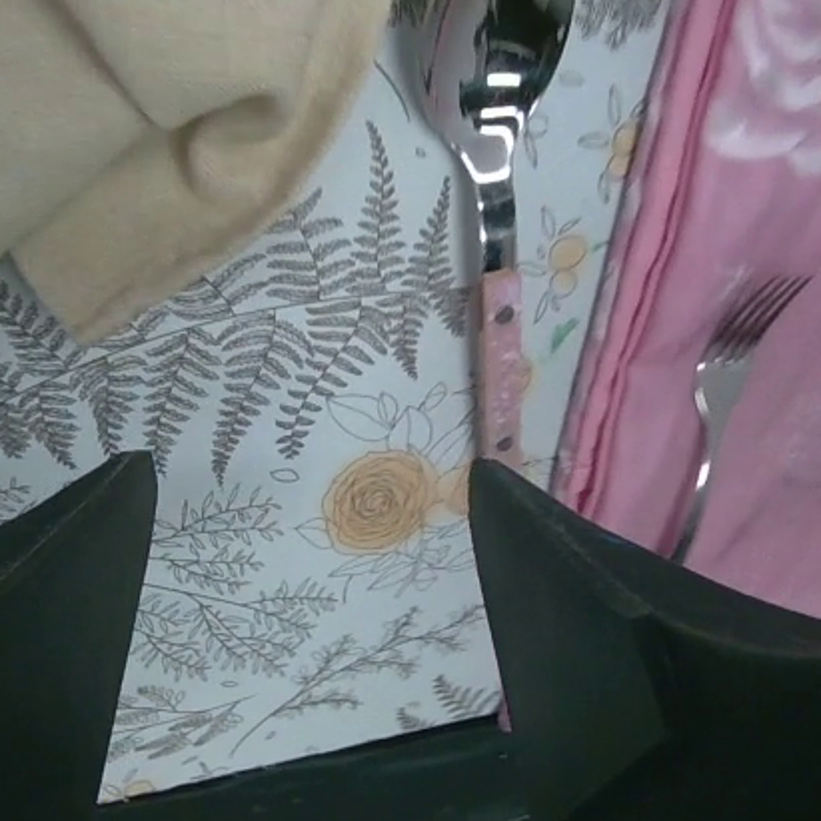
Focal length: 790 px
Give the along-axis distance from the fingertip plane to the fork. I need it in cm. A rough figure will do.
=> 10
Which way should the end effector shift to line up with the napkin @ x=84, y=82, left or right?
=> left
How far would my fingertips travel in a straight line to get to the spoon in cm? A rough figure will do.
=> 11
